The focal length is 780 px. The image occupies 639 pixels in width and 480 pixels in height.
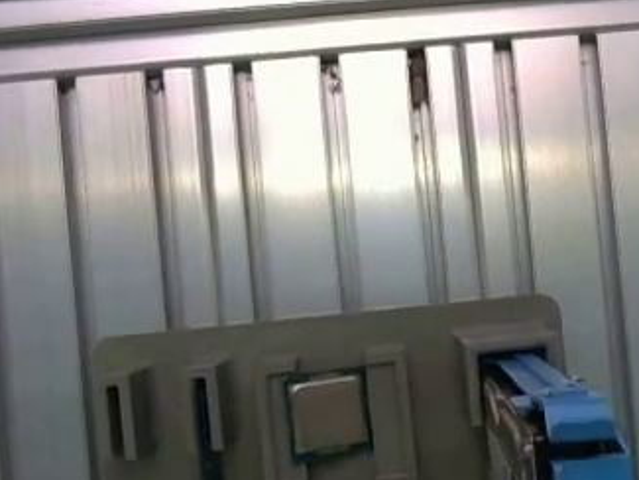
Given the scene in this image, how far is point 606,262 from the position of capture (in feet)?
1.137

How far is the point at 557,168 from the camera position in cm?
34.9

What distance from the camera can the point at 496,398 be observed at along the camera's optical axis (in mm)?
264

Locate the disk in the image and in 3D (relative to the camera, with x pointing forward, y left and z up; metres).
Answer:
[567, 457], at (0.191, -0.063, -0.055)

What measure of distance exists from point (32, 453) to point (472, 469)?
19.8 cm

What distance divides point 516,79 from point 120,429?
23.2cm

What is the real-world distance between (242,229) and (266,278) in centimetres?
2.5

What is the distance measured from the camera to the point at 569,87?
349mm

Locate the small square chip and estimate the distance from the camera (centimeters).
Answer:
[325, 410], 33.8 centimeters

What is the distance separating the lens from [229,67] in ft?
1.204

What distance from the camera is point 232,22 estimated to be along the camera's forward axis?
1.228 feet

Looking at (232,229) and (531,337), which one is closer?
(531,337)

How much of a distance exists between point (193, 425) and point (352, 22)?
193mm

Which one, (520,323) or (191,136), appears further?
(191,136)

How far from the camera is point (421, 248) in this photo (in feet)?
1.161

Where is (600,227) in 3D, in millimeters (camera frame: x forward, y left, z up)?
(349, -130, 6)

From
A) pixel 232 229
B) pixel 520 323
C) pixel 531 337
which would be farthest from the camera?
pixel 232 229

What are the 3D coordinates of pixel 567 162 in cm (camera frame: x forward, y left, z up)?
(34.8, -11.4, 3.6)

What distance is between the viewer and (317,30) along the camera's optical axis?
362 millimetres
